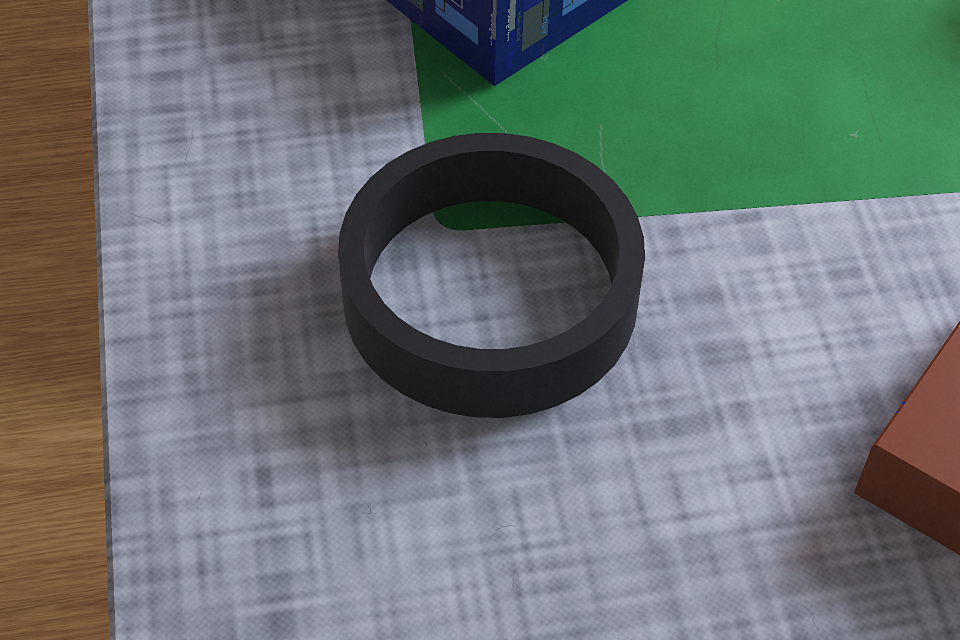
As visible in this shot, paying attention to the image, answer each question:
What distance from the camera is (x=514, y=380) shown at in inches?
17.86

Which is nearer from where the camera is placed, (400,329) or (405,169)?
(400,329)

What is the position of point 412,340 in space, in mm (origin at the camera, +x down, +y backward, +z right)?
(6, -455, -19)

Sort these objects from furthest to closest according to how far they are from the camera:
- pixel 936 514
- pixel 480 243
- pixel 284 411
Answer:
pixel 480 243 > pixel 284 411 > pixel 936 514

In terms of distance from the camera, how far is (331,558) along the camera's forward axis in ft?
1.446

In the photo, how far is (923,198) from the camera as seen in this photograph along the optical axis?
0.521 metres

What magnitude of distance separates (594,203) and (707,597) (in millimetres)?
128

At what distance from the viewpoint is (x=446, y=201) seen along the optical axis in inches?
20.23

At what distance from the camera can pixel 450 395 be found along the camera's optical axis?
462 millimetres

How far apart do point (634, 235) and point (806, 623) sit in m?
0.125

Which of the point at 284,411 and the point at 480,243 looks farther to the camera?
the point at 480,243

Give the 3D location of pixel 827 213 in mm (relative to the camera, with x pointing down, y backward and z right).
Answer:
(-34, -517, 112)

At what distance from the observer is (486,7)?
52.3 cm

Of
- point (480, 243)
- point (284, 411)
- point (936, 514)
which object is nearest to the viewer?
point (936, 514)

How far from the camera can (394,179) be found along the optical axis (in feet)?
1.612

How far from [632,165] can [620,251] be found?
6.2 cm

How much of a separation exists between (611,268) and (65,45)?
1.507 meters

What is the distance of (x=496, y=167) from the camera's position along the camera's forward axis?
0.505 metres

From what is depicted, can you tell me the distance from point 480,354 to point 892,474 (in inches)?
4.65

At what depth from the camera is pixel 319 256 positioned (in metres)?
0.504

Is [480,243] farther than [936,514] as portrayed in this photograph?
Yes

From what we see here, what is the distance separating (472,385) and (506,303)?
0.046m

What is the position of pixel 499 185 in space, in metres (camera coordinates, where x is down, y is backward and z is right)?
(-0.043, -0.512, 0.006)
